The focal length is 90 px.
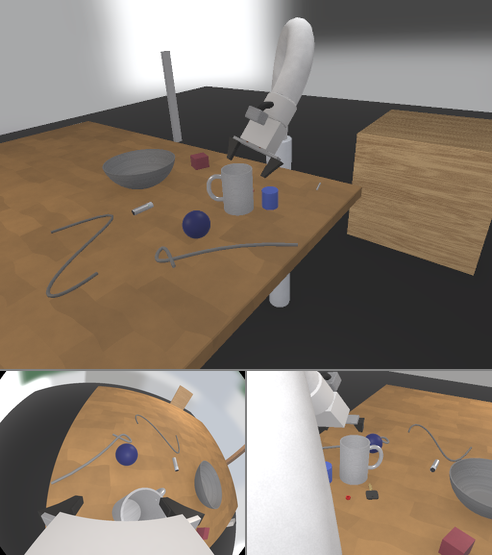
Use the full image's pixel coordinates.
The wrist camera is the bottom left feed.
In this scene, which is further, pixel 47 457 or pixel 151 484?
pixel 47 457

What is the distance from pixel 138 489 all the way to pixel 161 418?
484 millimetres

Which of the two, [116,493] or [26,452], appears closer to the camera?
[116,493]

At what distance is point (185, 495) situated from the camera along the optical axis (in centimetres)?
24.1

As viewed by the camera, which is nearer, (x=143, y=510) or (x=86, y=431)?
(x=143, y=510)

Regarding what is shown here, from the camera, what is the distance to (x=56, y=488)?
0.576 ft

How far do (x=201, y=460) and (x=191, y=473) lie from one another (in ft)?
0.533

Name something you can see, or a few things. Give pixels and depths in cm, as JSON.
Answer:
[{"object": "battery", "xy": [175, 464], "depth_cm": 27.8}, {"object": "block", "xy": [201, 530], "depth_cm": 16.3}, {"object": "mug", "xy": [139, 505], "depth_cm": 19.4}, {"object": "bowl", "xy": [208, 485], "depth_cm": 26.9}, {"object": "ball", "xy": [126, 454], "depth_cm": 20.3}]

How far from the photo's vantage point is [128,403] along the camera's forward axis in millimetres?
460

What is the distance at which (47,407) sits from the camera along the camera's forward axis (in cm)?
145.3

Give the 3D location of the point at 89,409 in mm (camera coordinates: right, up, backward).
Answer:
(-150, 240, -351)

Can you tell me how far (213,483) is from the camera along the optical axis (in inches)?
10.06

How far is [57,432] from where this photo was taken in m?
1.144

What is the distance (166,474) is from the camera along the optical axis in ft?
0.867

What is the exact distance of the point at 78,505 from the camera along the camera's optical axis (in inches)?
3.02

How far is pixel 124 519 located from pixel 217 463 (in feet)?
2.454

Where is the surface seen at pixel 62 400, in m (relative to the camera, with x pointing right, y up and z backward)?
(-1.589, 1.660, -1.679)

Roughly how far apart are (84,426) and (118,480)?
0.734ft
